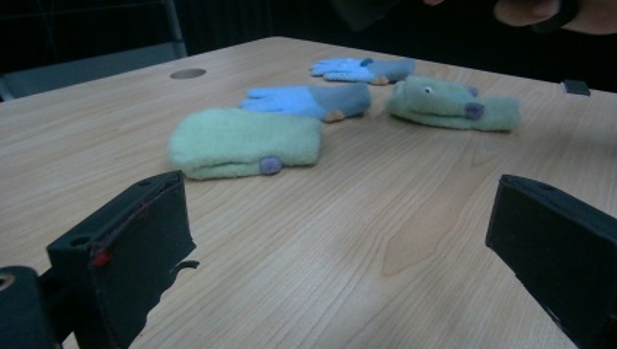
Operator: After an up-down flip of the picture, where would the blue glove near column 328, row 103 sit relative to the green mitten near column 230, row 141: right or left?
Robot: Right
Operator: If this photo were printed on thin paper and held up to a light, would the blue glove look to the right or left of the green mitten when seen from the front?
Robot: Right
